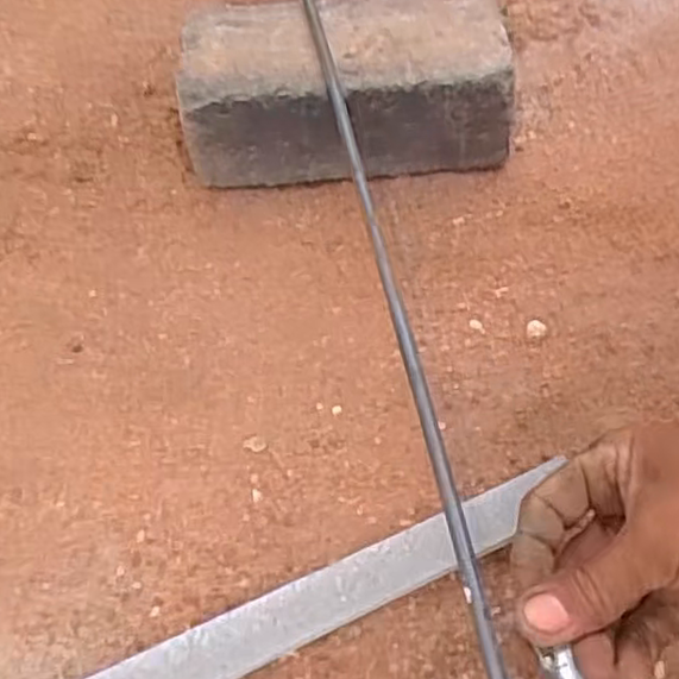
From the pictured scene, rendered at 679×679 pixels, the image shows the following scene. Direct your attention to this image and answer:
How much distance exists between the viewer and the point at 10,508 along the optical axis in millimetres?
471

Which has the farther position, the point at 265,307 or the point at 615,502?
the point at 265,307

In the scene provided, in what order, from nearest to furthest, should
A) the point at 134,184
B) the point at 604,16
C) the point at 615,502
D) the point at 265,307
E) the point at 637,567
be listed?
1. the point at 637,567
2. the point at 615,502
3. the point at 265,307
4. the point at 134,184
5. the point at 604,16

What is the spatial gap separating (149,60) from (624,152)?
1.197 ft

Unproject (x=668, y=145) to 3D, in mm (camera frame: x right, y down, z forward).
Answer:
(236, -139, 564)

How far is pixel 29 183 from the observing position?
580 millimetres

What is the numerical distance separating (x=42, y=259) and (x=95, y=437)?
0.133 meters

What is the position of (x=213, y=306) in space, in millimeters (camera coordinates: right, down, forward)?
(-74, -22, 516)

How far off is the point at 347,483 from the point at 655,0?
0.492 m

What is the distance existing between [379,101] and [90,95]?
0.799 ft

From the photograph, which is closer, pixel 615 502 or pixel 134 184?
pixel 615 502

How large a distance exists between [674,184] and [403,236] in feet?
0.637

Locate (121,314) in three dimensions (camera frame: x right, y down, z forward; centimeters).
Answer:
(-12.8, -1.7, 51.7)

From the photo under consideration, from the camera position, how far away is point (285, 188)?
1.828 ft

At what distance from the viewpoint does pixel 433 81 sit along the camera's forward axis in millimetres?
494

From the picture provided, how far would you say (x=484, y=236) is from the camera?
1.729 feet

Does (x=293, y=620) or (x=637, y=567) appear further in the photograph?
(x=293, y=620)

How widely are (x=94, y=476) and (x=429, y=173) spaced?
0.906 feet

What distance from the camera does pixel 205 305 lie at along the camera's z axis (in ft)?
1.693

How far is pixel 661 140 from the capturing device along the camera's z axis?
0.566 meters

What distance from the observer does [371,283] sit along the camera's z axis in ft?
1.699

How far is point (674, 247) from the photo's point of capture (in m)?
0.525

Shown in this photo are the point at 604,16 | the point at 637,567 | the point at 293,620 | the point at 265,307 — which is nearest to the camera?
the point at 637,567
